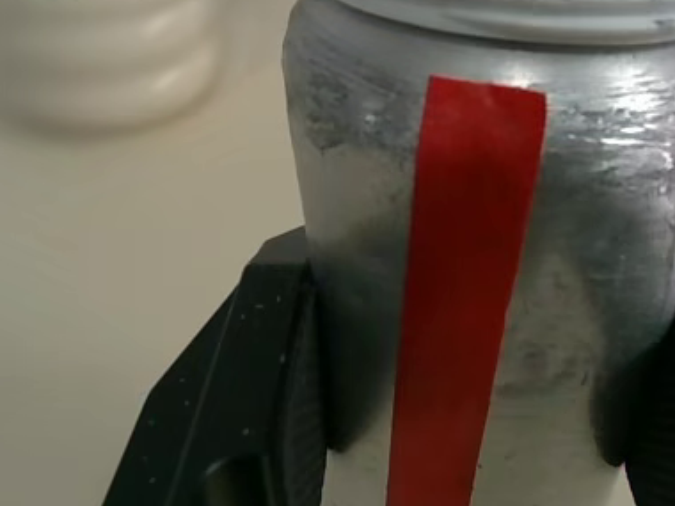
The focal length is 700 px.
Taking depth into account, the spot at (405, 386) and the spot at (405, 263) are 14mm apart.
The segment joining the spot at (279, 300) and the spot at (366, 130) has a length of 22mm.
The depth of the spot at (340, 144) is 63mm.
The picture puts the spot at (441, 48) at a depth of 57mm.
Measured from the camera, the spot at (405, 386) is 70mm away.
